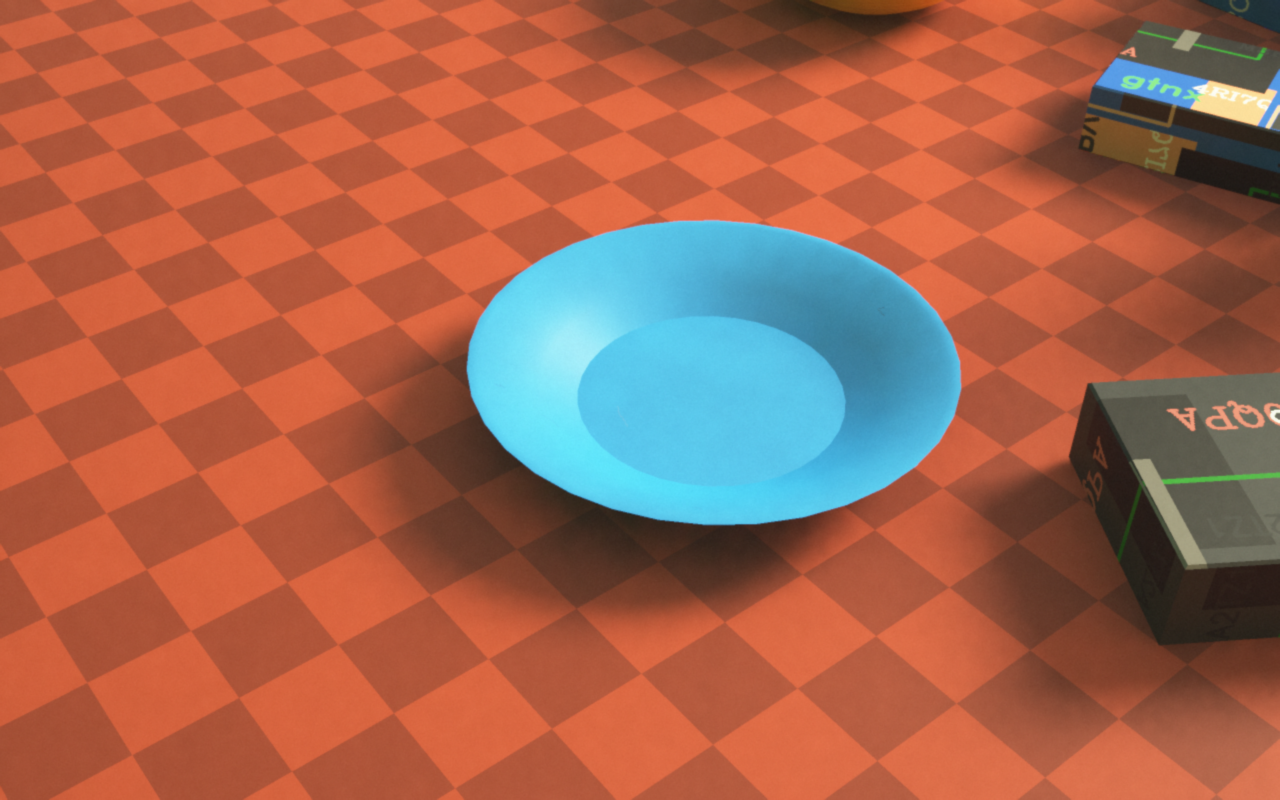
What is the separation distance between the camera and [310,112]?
0.590 meters

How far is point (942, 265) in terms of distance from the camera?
19.90 inches

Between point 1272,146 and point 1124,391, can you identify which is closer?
point 1124,391

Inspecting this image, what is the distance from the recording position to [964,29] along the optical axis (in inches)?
25.65

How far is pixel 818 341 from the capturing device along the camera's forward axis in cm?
46.2

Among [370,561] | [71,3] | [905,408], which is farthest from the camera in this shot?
[71,3]

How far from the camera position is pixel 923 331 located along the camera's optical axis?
1.458 ft

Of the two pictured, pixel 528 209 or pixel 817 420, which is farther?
pixel 528 209

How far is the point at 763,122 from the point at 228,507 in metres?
0.281

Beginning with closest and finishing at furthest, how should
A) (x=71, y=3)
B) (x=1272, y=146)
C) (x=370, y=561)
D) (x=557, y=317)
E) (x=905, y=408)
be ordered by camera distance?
1. (x=370, y=561)
2. (x=905, y=408)
3. (x=557, y=317)
4. (x=1272, y=146)
5. (x=71, y=3)

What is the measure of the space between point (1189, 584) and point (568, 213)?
264 millimetres

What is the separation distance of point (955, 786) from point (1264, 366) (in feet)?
0.668

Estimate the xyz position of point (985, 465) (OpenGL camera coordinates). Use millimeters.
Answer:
(102, -19, -425)

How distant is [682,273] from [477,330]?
0.078 m

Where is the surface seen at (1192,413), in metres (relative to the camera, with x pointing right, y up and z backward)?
(0.152, -0.004, -0.397)

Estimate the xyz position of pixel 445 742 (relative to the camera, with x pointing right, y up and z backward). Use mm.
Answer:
(-47, -83, -347)

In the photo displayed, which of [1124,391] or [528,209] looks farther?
[528,209]

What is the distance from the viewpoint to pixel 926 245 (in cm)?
51.5

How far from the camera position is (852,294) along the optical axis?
466 millimetres

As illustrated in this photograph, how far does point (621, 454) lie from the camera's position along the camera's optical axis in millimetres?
422

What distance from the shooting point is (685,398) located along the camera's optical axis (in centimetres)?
44.2

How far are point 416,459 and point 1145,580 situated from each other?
207 millimetres
